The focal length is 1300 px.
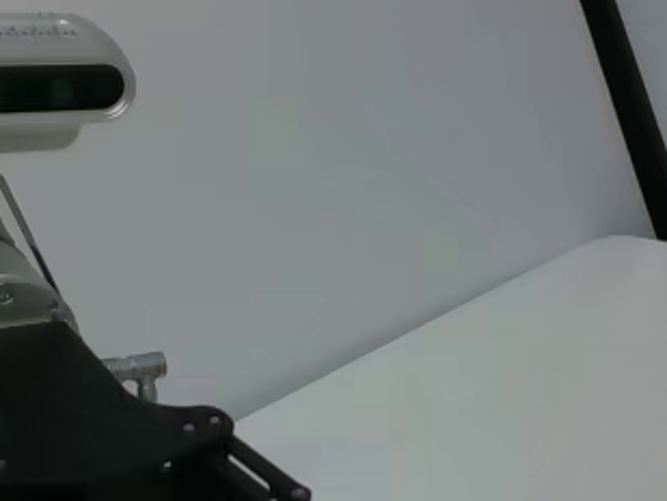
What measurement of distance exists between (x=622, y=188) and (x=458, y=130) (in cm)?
13.4

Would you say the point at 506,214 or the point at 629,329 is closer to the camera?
the point at 629,329

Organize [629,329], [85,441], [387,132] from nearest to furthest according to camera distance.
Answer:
1. [85,441]
2. [629,329]
3. [387,132]

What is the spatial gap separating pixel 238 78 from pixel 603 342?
27.7 cm

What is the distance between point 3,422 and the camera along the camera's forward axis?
0.387 m

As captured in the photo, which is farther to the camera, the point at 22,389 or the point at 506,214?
the point at 506,214

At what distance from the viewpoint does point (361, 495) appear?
68.1cm

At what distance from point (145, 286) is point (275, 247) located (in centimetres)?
8.9

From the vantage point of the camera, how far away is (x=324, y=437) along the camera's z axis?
77.1 cm

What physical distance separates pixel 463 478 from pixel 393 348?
22.0 cm

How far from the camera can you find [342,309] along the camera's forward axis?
2.883 feet

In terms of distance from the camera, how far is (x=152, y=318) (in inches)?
32.97

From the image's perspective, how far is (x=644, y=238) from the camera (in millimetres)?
950

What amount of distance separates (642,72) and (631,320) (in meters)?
0.211

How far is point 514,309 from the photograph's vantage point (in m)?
0.850

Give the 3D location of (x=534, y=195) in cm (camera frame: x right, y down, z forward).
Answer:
(13.7, -3.7, 90.9)

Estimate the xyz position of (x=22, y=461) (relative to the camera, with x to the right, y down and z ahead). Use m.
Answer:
(-0.090, 0.061, 0.372)

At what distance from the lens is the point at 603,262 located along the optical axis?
87.1cm

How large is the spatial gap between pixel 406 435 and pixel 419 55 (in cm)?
26.6

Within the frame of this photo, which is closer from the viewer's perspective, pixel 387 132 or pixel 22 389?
pixel 22 389

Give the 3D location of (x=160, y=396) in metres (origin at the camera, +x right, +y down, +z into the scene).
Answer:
(-0.113, 0.096, 0.850)

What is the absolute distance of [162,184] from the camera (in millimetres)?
824

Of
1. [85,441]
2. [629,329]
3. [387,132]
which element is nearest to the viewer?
[85,441]
